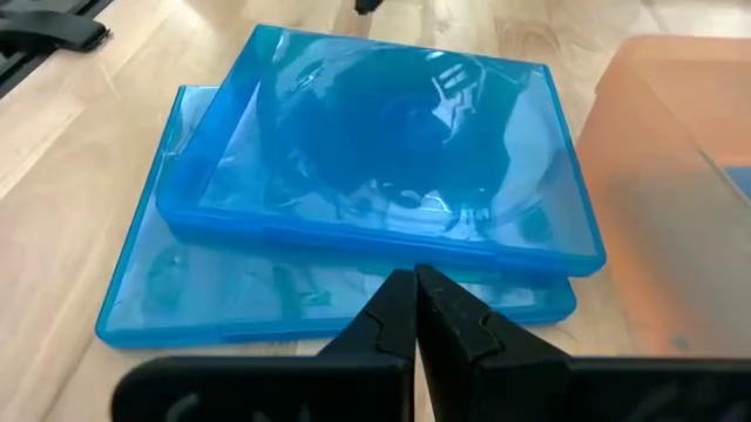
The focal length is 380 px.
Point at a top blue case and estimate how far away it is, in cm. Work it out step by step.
Pixel: (377, 148)
Opposite edges: (196, 128), (579, 168)
Apparent size = √((579 − 196)² + (168 − 128)²) = 385 px
Actual size ≈ 17.6 cm
Distance = focal length × actual size ÷ apparent size = 380 × 17.6 ÷ 385 = 17.4 cm
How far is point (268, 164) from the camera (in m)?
0.164
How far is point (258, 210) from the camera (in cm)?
14.9
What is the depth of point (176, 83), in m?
0.219
